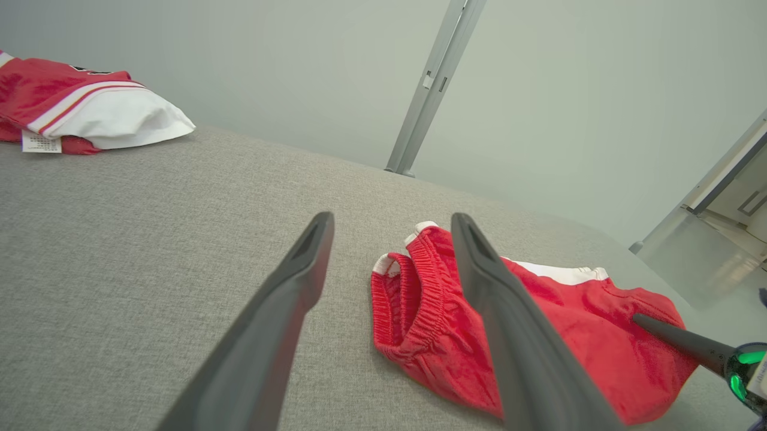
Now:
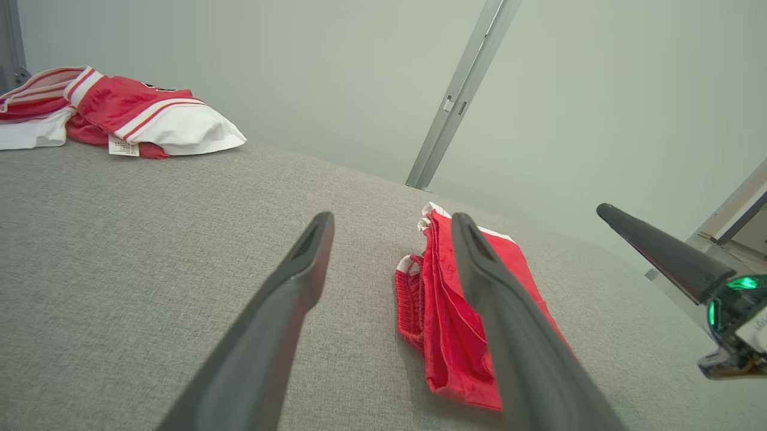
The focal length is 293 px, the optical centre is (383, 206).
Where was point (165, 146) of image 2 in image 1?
[93, 139]
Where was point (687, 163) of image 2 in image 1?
[671, 136]
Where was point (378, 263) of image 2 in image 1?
[350, 264]
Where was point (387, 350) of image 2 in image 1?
[360, 370]
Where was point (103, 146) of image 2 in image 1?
[17, 143]
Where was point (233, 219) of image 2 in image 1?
[174, 223]
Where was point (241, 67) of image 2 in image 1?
[195, 45]
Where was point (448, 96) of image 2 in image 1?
[427, 71]
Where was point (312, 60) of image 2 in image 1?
[275, 34]
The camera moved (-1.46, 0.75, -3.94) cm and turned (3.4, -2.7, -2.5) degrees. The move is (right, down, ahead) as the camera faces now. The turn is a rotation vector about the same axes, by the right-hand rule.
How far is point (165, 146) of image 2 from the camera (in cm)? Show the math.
Match in image 1: (93, 139)
Lens distortion: too large to triangulate
Depth by eye: about 30.3 cm
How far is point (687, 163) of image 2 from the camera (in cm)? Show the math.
Match in image 1: (671, 136)
Lens distortion: too large to triangulate
Depth by eye: about 84.4 cm
